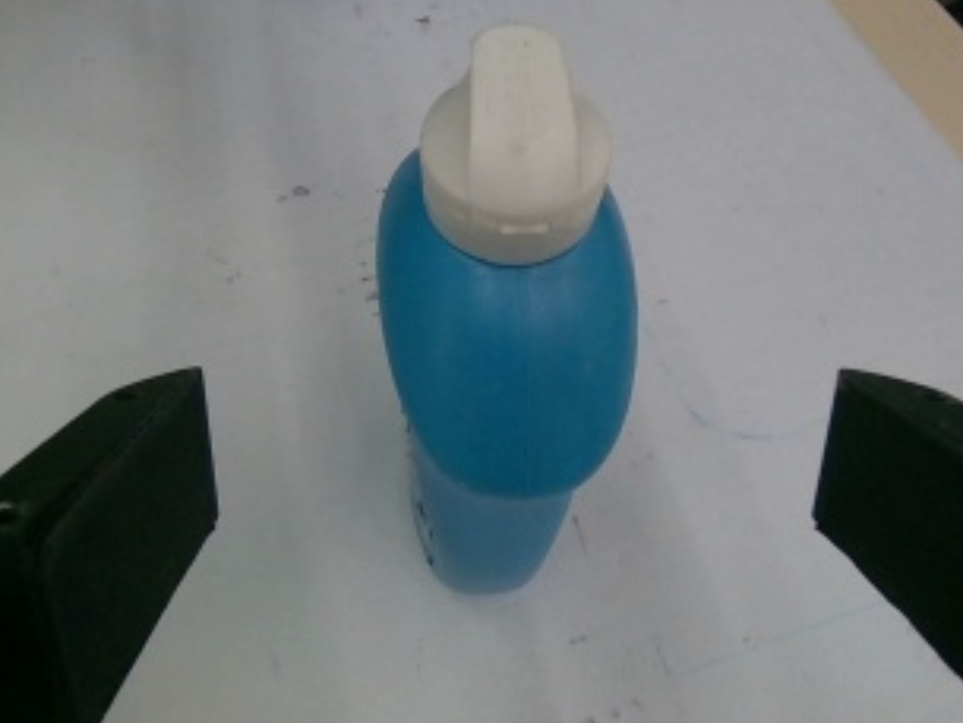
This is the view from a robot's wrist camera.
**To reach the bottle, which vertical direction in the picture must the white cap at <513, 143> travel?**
down

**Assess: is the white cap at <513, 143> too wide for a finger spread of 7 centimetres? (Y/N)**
N

